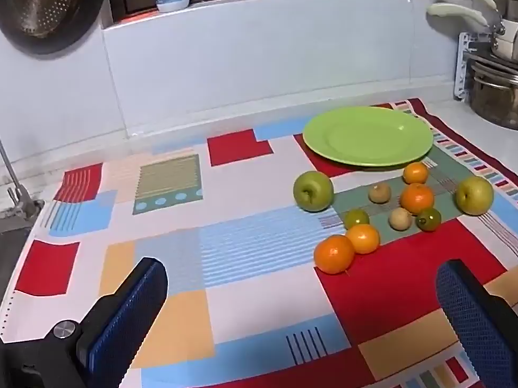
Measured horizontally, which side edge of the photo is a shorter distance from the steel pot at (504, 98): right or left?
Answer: right
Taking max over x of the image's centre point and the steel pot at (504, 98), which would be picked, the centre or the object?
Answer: the object
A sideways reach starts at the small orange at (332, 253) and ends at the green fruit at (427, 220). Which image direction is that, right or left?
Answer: right
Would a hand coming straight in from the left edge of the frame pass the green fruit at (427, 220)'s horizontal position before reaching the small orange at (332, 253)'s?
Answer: no
